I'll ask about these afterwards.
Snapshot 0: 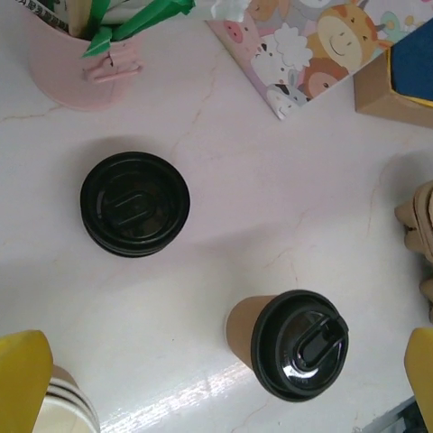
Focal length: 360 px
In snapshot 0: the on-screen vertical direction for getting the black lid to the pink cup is up
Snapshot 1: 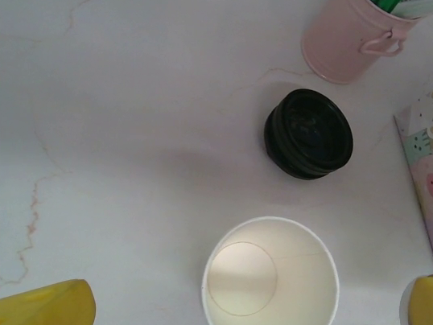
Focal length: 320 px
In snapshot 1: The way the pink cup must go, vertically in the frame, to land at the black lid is down.
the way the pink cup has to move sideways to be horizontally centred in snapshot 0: right.
